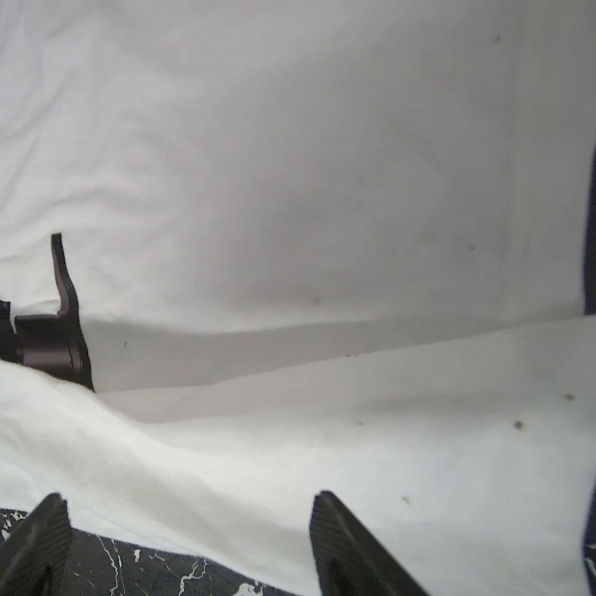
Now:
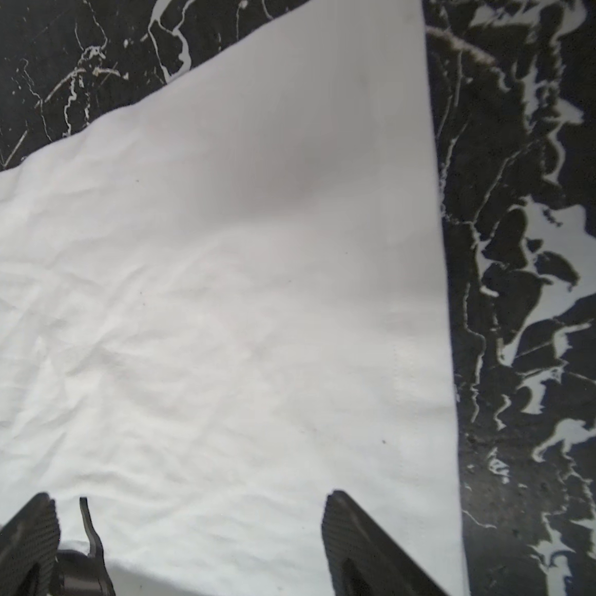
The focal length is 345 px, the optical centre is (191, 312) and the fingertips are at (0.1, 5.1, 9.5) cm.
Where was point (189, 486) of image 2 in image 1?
[206, 179]
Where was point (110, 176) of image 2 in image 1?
out of view
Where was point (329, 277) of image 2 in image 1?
out of view
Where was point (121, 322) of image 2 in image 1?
out of view
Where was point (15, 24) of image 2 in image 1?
out of view
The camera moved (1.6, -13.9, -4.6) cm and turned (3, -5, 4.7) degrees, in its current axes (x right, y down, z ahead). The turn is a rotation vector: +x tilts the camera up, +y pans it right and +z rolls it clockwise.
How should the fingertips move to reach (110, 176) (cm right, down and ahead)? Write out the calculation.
In image 1: out of view, so can't triangulate
Depth ≈ 18.8 cm
Right of the camera ≈ -4.4 cm
Down from the camera ≈ -6.9 cm
Offset = (right, down, depth) - fingertips = (-4.4, -6.9, 18.8) - (0.1, 5.1, 9.5) = (-4.5, -12.0, 9.3) cm
Between the fingers? no
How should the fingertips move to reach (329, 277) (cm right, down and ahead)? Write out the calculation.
In image 1: out of view, so can't triangulate
Depth ≈ 15.3 cm
Right of the camera ≈ 6.1 cm
Down from the camera ≈ -1.4 cm
Offset = (right, down, depth) - fingertips = (6.1, -1.4, 15.3) - (0.1, 5.1, 9.5) = (6.0, -6.5, 5.8) cm
Between the fingers? no
